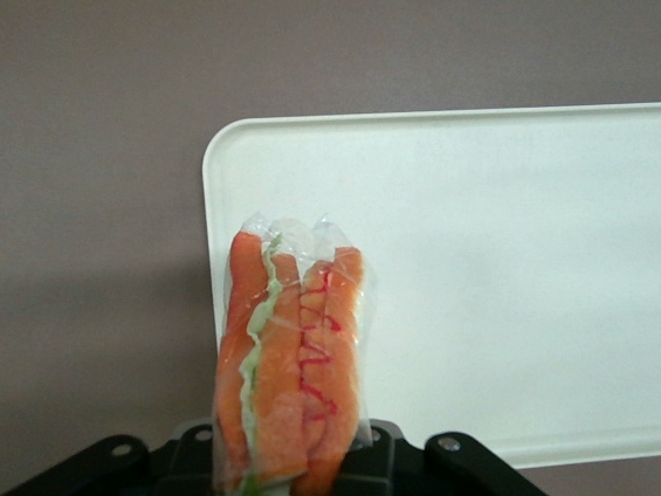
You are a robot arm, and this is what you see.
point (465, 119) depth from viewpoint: 0.321m.
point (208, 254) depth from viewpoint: 0.319m.
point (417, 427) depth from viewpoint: 0.340m.
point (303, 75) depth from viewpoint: 0.312m.
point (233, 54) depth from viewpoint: 0.307m.
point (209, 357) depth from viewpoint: 0.327m.
